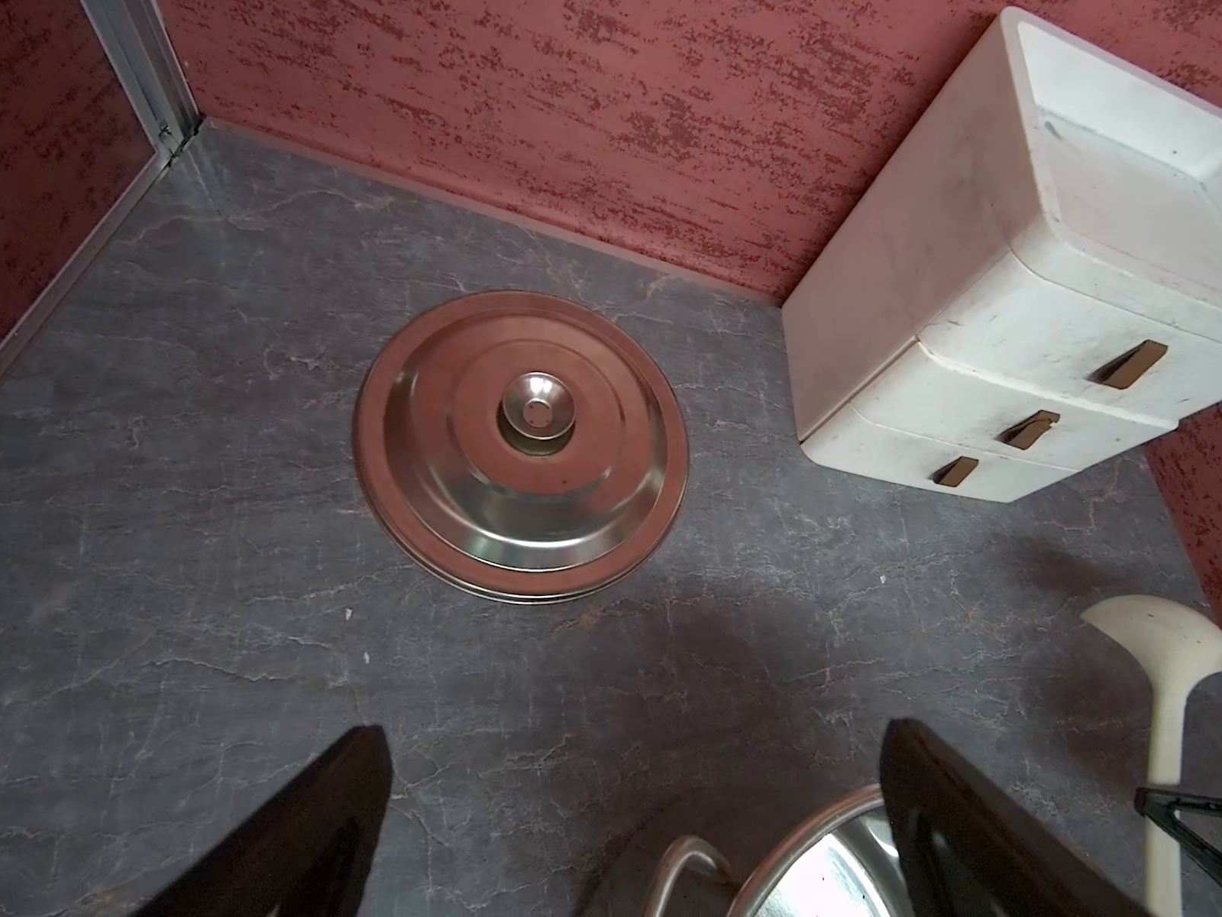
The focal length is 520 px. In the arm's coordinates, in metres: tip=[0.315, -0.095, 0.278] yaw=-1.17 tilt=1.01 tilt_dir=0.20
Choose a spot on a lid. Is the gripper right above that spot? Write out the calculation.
Lid: pixel (521, 434)
Where the gripper would land: (502, 759)
Gap right in the image ≈ -0.014 m (measured parallel to the ground, though from here the point appears right of the landing spot)
Gap up in the image ≈ 0.201 m
Image right, in the arm's axes = (cos(yaw), sin(yaw)) = (cos(-1.17), sin(-1.17)) = (0.390, -0.921)
Image up, in the arm's axes = (-sin(yaw), cos(yaw)) = (0.921, 0.390)
Move = gap right · image right + gap up · image up = -0.014 · (0.390, -0.921) + 0.201 · (0.921, 0.390) = (0.180, 0.091) m
New position = tip + move = (0.315, -0.095) + (0.180, 0.091) = (0.495, -0.004) m
Length of the move = √(0.180² + 0.091²) = 0.202 m
Lined up (within 0.02 m)? 0.202 ≥ 0.02, so no
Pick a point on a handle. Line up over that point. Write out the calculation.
Handle: pixel (1132, 364)
Where the gripper would land: (502, 759)
Gap right in the image ≈ 0.376 m
Gap up in the image ≈ 0.220 m
Image right, in the arm's axes = (cos(yaw), sin(yaw)) = (cos(-1.17), sin(-1.17)) = (0.390, -0.921)
Image up, in the arm's axes = (-sin(yaw), cos(yaw)) = (0.921, 0.390)
Move = gap right · image right + gap up · image up = 0.376 · (0.390, -0.921) + 0.220 · (0.921, 0.390) = (0.349, -0.260) m
New position = tip + move = (0.315, -0.095) + (0.349, -0.260) = (0.664, -0.355) m
Length of the move = √(0.349² + (-0.260)²) = 0.435 m
Lined up to begin with (within 0.02 m)? 0.435 ≥ 0.02, so no
